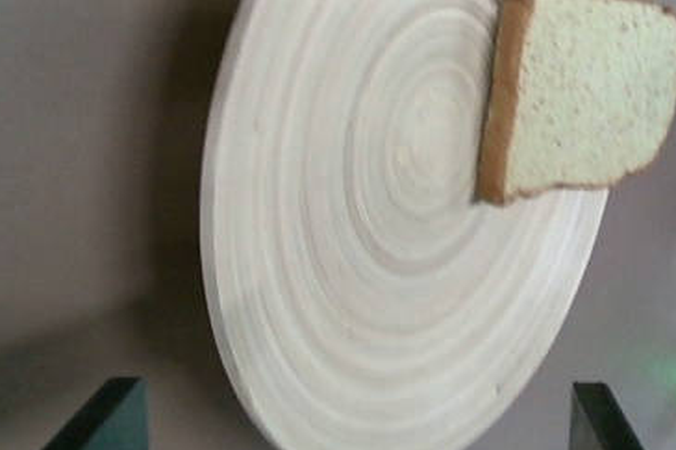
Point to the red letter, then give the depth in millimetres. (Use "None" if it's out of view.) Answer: None
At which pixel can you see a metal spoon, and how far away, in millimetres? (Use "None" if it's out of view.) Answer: None
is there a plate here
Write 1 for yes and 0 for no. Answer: 1
